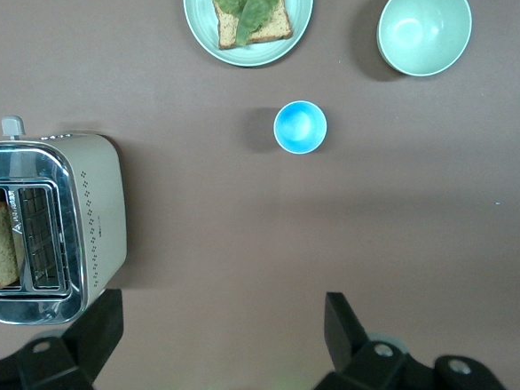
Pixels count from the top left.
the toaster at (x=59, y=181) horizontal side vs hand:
Left.
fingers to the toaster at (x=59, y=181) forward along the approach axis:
26.4 cm.
